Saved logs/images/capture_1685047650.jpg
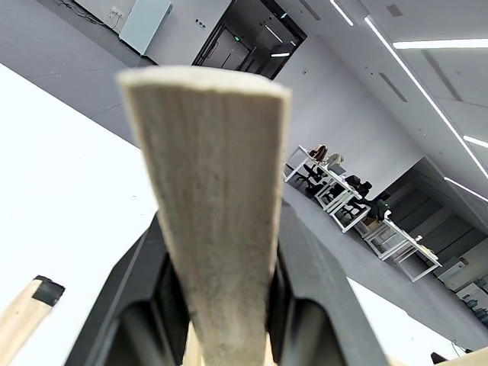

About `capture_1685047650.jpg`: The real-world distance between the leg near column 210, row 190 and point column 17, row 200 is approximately 27.8 cm.
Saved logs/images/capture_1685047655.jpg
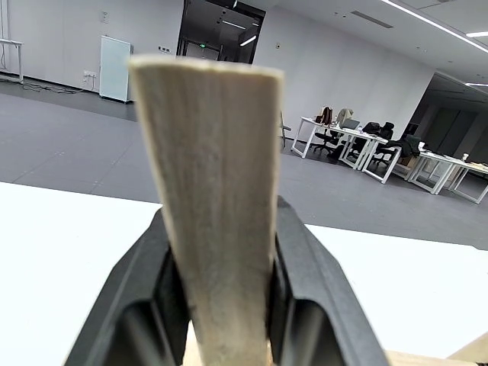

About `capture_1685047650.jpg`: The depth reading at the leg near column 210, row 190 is 4.9 cm.
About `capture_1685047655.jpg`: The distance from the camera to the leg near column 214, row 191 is 5.8 cm.
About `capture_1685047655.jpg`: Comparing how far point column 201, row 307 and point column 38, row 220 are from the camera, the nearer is point column 201, row 307.
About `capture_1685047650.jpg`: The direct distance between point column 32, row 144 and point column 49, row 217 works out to 12.6 cm.
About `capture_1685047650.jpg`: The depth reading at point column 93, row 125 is 40.2 cm.
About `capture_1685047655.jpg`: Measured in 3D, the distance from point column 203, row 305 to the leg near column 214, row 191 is 3.3 cm.
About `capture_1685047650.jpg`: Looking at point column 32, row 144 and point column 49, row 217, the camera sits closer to point column 49, row 217.
